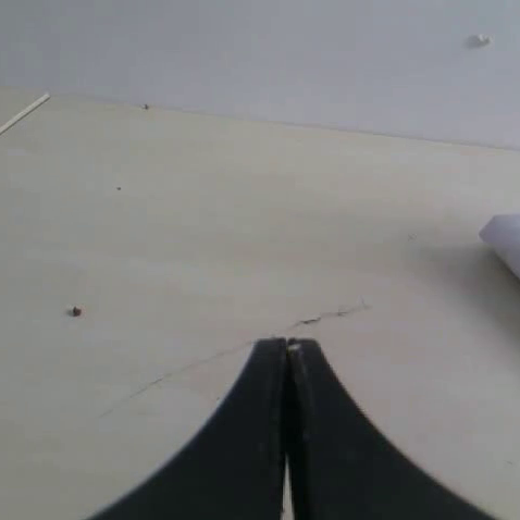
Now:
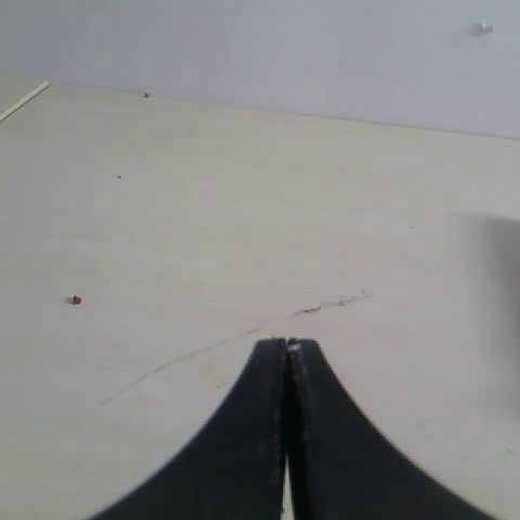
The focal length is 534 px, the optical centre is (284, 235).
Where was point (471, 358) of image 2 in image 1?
[470, 369]
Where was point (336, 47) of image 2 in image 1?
[334, 59]
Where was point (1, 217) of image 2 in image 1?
[1, 228]
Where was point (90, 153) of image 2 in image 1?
[90, 165]
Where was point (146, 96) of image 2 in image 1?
[146, 108]
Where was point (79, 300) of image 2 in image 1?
[79, 312]
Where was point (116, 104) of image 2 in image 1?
[116, 116]
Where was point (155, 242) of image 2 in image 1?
[154, 253]
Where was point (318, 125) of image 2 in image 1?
[316, 136]
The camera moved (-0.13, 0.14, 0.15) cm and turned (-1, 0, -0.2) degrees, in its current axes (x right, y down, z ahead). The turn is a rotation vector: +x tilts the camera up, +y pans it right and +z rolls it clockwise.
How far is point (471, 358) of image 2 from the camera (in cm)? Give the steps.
Same point in image 1: (470, 369)
Lens distortion: small
With the camera's turn undone = (470, 369) rotated by (1, 0, 0.2) degrees = (469, 360)
Shift in x = 469 - 471 = -2 px, too small to triangulate
Depth ≈ 35.8 cm
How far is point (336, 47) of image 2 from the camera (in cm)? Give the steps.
Same point in image 1: (334, 59)
Lens distortion: small
With the camera's turn undone = (334, 59) rotated by (1, 0, 0.2) degrees = (335, 49)
Shift in y = 49 - 47 = 2 px, too small to triangulate
Depth ≈ 61.7 cm
